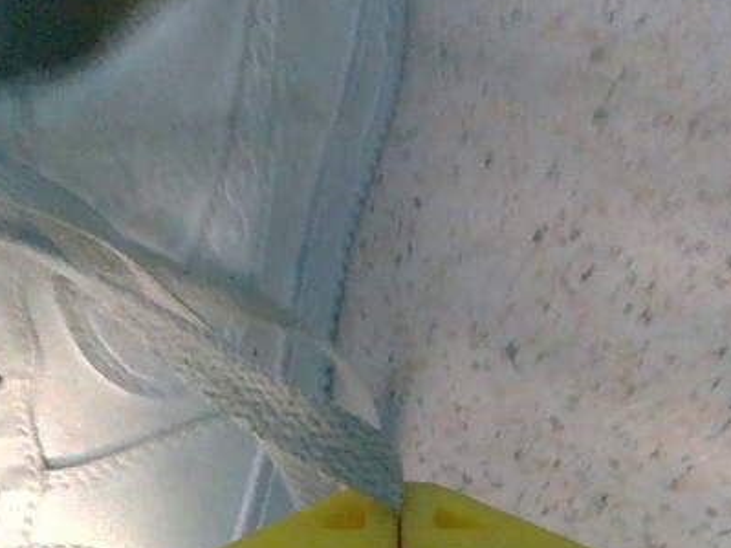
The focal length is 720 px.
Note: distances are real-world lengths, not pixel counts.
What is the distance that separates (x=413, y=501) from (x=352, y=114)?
0.118 meters

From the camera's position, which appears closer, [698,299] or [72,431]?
[72,431]

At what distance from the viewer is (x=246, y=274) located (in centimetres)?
15.3

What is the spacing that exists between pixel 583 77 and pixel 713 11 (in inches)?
1.49

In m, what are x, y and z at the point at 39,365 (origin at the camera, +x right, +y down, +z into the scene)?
(-0.063, 0.018, 0.141)

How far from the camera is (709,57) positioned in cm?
18.4

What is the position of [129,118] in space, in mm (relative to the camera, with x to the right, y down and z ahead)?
(-42, -28, 128)

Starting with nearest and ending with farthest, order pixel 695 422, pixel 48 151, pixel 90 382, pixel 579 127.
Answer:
pixel 48 151, pixel 90 382, pixel 695 422, pixel 579 127

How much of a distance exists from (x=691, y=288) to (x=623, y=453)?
44 mm

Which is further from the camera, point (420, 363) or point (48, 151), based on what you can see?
point (420, 363)

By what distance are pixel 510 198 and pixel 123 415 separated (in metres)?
0.111

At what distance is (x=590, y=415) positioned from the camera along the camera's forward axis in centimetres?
17.9

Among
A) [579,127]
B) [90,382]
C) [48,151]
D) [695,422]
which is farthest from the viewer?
[579,127]

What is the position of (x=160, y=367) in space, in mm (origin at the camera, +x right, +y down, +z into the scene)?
(-42, 19, 149)

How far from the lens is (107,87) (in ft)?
0.411

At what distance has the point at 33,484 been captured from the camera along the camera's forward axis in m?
0.149

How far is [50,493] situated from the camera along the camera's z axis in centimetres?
15.1

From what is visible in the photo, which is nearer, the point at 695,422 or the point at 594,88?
the point at 695,422

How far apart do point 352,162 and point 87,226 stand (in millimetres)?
81

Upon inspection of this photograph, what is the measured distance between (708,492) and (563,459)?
0.034 metres

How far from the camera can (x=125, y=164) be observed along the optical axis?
0.425 feet

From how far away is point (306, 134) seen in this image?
0.161 meters

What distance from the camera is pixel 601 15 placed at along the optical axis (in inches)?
7.66
